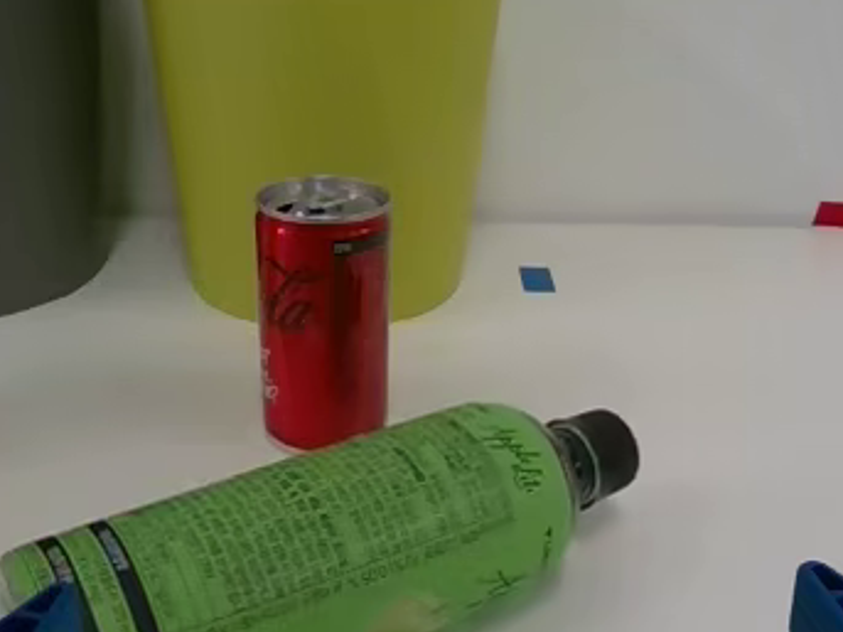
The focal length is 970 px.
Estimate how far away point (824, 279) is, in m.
0.602
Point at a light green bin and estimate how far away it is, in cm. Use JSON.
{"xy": [271, 15], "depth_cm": 42.3}
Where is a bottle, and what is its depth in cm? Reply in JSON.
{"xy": [244, 606], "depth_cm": 24.2}
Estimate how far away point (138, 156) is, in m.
0.622
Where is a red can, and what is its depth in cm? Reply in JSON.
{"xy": [320, 261], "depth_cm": 35.5}
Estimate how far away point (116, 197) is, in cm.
63.8
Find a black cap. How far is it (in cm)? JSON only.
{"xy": [603, 453], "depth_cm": 33.5}
